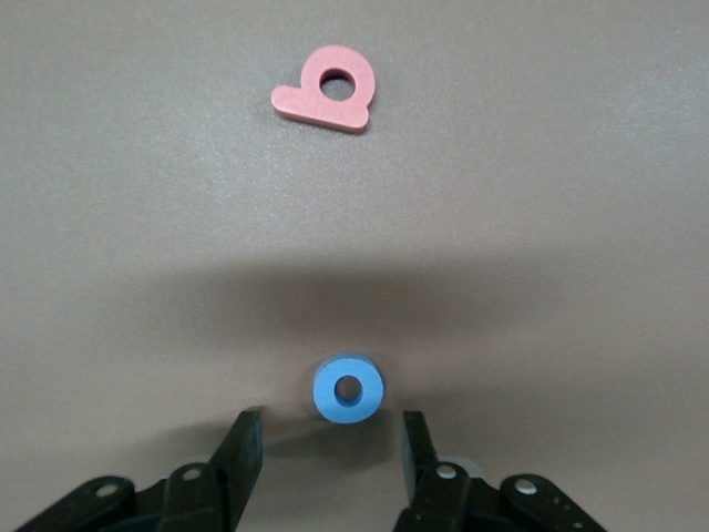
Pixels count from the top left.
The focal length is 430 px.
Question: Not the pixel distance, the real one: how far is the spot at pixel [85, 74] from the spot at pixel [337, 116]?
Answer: Approximately 85 mm.

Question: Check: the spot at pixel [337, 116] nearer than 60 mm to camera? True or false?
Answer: False.

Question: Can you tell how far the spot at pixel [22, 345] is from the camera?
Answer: Approximately 148 mm.

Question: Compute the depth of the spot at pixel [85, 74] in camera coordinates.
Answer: Approximately 142 mm.

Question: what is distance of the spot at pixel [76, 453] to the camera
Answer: Approximately 153 mm.

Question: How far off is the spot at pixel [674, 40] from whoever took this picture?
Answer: Approximately 158 mm.

